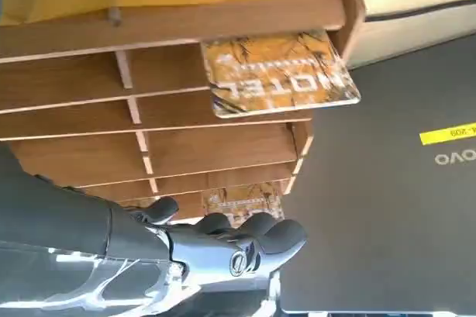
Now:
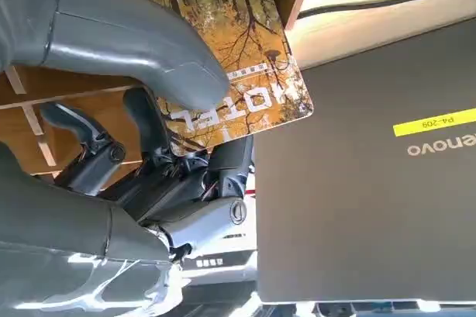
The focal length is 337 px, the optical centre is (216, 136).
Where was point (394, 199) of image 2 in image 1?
[422, 208]
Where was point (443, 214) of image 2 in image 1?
[473, 224]
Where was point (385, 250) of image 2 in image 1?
[413, 259]
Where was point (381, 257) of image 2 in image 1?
[409, 266]
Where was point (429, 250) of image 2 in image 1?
[458, 261]
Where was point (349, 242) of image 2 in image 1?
[375, 249]
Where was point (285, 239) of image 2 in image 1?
[309, 244]
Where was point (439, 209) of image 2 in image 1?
[468, 219]
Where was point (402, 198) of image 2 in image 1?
[430, 206]
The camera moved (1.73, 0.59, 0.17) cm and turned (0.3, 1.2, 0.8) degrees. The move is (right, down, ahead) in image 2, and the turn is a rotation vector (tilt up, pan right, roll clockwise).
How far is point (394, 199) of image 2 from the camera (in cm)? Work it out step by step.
Match in image 1: (422, 208)
Lens distortion: small
Without the rotation = (422, 208) rotated by (-0.3, -1.2, -0.8) degrees = (414, 206)
Disparity in x = 414 - 394 = 20 px
Pixels from centre = 414 - 216 = 198 px
Depth = (focal length * move right - pixels from centre * move ahead) / disparity = (337 * 1.73 - 198 * 0.17) / 20 = (583.01 - 33.66) / 20 = 549.35 / 20 = 27.5 cm
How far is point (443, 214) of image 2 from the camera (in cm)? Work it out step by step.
Match in image 1: (473, 224)
Lens distortion: small
Without the rotation = (473, 224) rotated by (-0.3, -1.2, -0.8) degrees = (464, 221)
Disparity in x = 464 - 443 = 21 px
Pixels from centre = 464 - 216 = 248 px
Depth = (focal length * move right - pixels from centre * move ahead) / disparity = (337 * 1.73 - 248 * 0.17) / 21 = (583.01 - 42.16) / 21 = 540.85 / 21 = 25.8 cm
